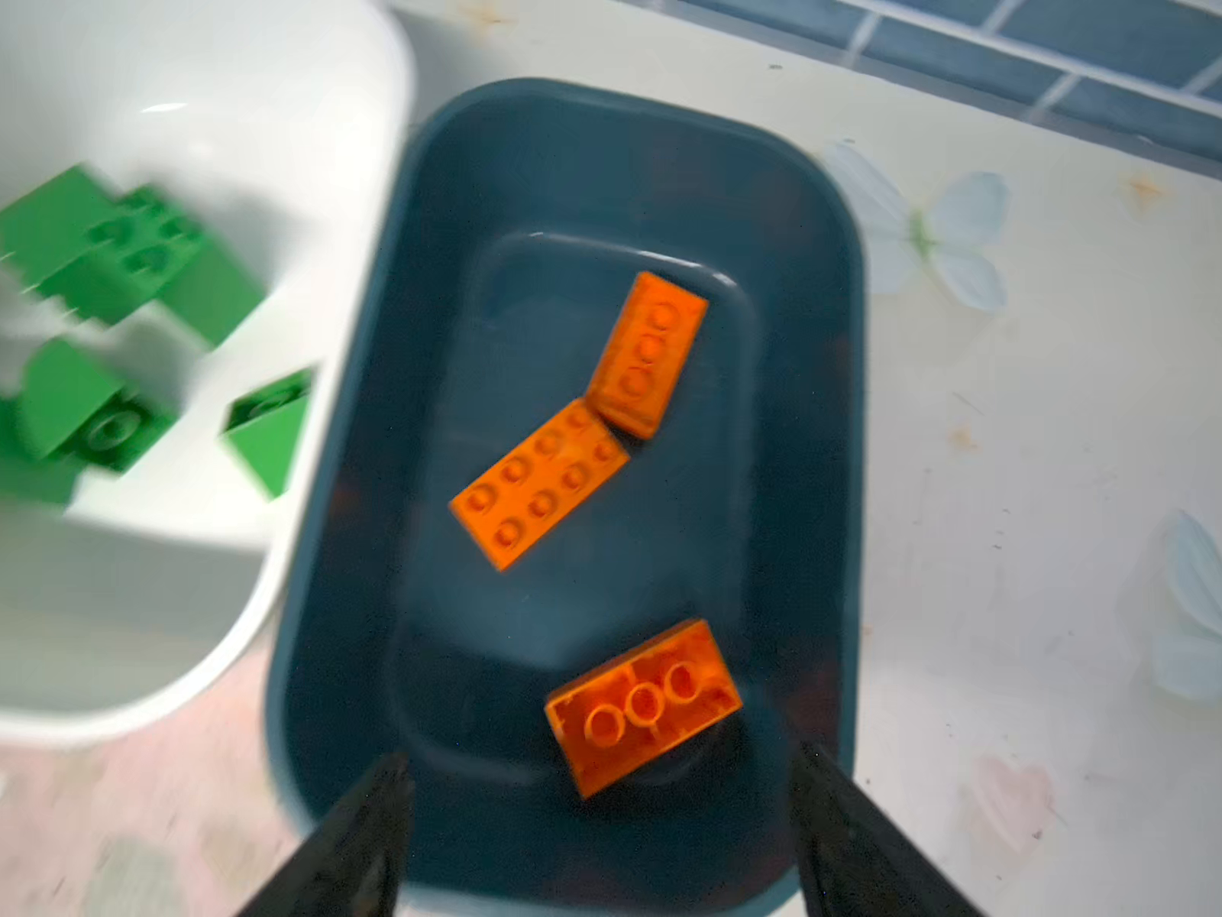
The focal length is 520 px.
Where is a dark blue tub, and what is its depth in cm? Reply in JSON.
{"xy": [561, 189], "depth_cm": 21.8}
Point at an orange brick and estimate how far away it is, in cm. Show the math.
Location: (653, 335)
Edge pixels: (609, 339), (681, 370)
Apparent size = √((681 - 609)² + (370 - 339)²) = 78 px
Physical size ≈ 3.3 cm
Depth = focal length · physical size / apparent size = 520 · 3.3 / 78 = 22.0 cm
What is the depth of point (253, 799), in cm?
18.8
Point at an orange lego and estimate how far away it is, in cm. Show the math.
Location: (628, 711)
Edge pixels: (563, 749), (722, 659)
Apparent size = √((722 - 563)² + (749 - 659)²) = 183 px
Physical size ≈ 6.4 cm
Depth = focal length · physical size / apparent size = 520 · 6.4 / 183 = 18.2 cm
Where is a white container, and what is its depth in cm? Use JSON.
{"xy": [37, 625], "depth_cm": 18.9}
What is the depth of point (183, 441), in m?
0.208
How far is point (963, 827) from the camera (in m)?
0.214
